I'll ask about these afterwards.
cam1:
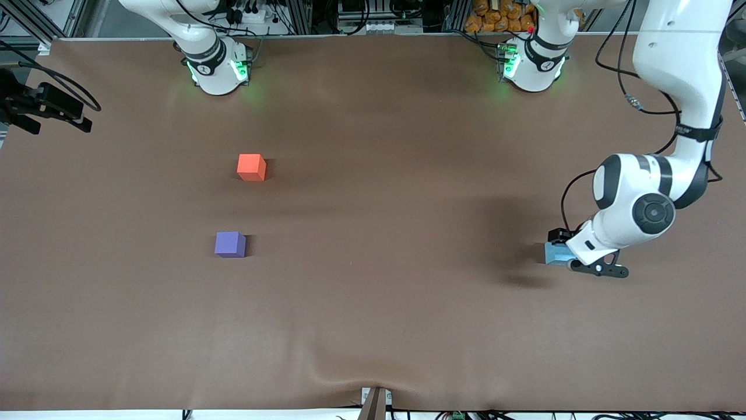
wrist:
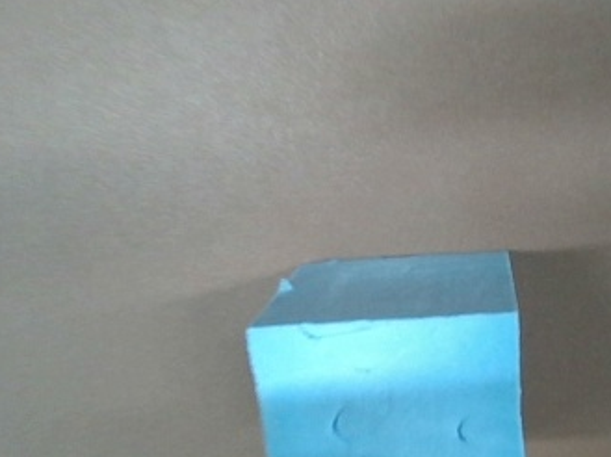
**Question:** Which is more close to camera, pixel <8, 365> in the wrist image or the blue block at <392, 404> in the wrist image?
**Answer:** Going with the blue block at <392, 404> in the wrist image.

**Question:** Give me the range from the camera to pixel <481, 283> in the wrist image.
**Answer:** 6.4 inches or so.

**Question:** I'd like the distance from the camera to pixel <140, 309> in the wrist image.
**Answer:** About 8.6 inches.

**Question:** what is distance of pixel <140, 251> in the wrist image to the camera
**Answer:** Pixel <140, 251> in the wrist image sits about 8.5 inches away.

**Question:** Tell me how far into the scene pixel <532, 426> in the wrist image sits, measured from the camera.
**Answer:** That's 7.9 inches.

